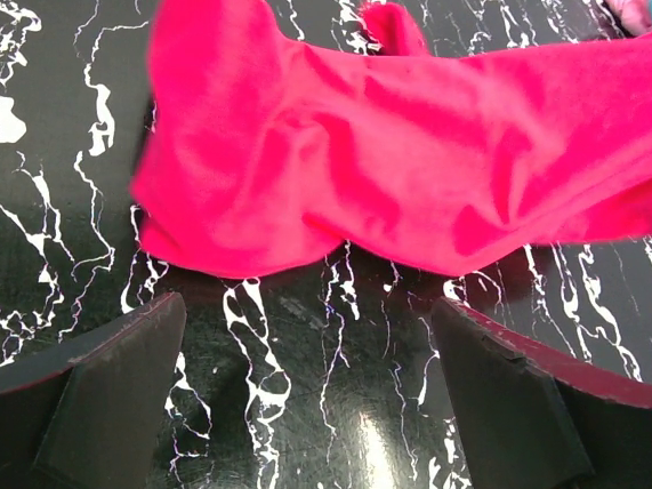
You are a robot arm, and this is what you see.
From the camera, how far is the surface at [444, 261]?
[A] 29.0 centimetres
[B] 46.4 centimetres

[A] 29.0 centimetres

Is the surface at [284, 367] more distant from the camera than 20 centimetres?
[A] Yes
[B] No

[A] Yes

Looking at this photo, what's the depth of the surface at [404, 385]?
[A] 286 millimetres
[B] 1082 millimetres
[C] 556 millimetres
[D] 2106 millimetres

[A] 286 millimetres

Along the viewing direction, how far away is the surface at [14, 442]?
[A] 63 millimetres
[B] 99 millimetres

[A] 63 millimetres

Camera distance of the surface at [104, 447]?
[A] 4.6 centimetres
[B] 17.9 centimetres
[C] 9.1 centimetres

[C] 9.1 centimetres

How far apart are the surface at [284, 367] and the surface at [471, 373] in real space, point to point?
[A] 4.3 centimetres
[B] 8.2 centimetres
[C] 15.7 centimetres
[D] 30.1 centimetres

[C] 15.7 centimetres

